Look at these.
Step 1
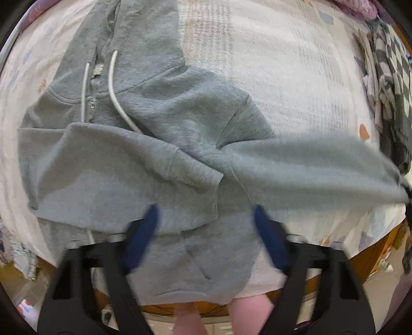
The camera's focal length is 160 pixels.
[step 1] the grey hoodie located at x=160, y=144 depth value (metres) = 0.140
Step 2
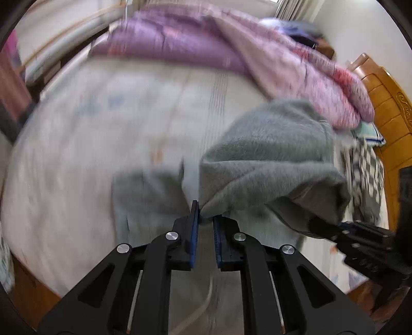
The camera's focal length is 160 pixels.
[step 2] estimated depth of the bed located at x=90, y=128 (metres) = 0.389
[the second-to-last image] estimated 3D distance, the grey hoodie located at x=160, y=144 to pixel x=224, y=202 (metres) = 0.091
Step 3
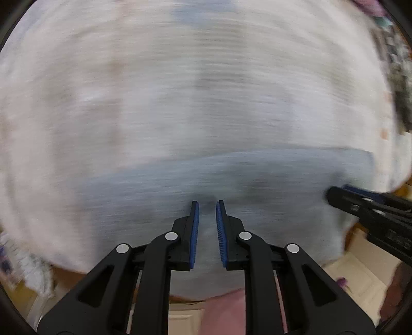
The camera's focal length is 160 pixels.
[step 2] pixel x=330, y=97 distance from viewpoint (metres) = 0.552
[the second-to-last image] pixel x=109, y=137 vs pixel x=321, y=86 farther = pixel x=321, y=86
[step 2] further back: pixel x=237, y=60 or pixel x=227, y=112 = pixel x=237, y=60
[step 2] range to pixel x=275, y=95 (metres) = 0.567
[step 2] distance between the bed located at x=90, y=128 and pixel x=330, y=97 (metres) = 1.018
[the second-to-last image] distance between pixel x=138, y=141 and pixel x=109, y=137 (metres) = 0.100
